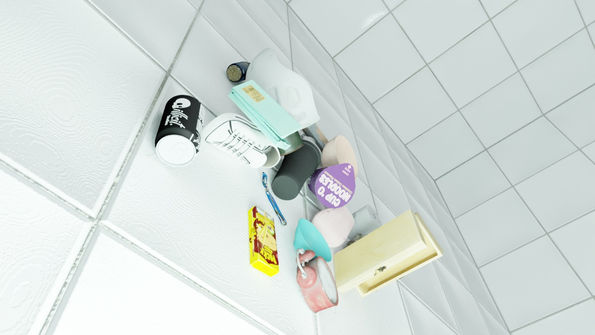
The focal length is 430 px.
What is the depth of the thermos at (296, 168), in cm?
115.5
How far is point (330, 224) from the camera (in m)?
1.178
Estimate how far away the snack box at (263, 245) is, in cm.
88.5
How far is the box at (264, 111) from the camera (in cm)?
100.4
